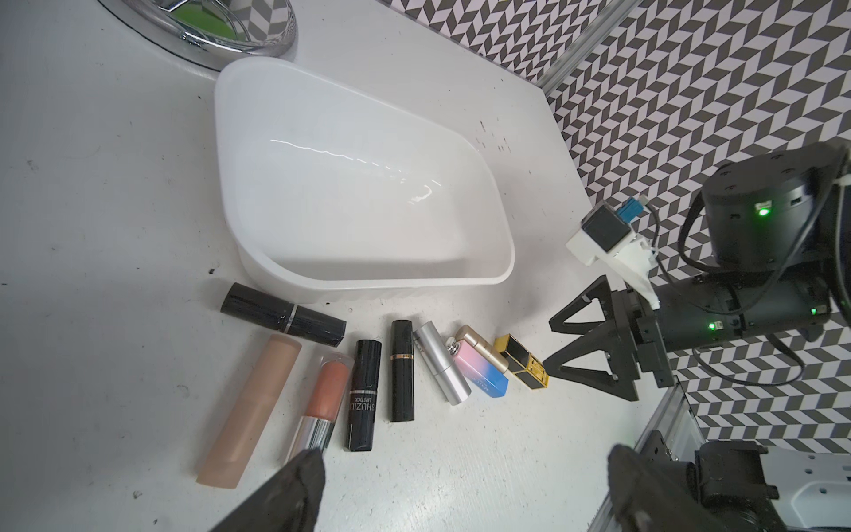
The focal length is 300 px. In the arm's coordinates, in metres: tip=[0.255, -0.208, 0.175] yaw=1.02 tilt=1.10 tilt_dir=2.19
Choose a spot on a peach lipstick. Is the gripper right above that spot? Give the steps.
Peach lipstick: pixel (325, 396)
Going straight down, the gripper lands at: (310, 454)
Offset right in the picture ≈ -0.001 m
Offset up in the picture ≈ 0.034 m
Picture right, in the arm's axes = (cos(yaw), sin(yaw)) = (cos(1.02), sin(1.02)) = (0.523, 0.852)
Picture up, in the arm's axes = (-sin(yaw), cos(yaw)) = (-0.852, 0.523)
Move = offset right × picture right + offset up × picture up = -0.001 × (0.523, 0.852) + 0.034 × (-0.852, 0.523) = (-0.029, 0.017) m
Target = tip + move = (0.255, -0.208) + (-0.029, 0.017) = (0.226, -0.191) m
Length of the move = √((-0.029)² + 0.017²) = 0.034 m
Lined up (within 0.02 m)? 0.034 ≥ 0.02, so no
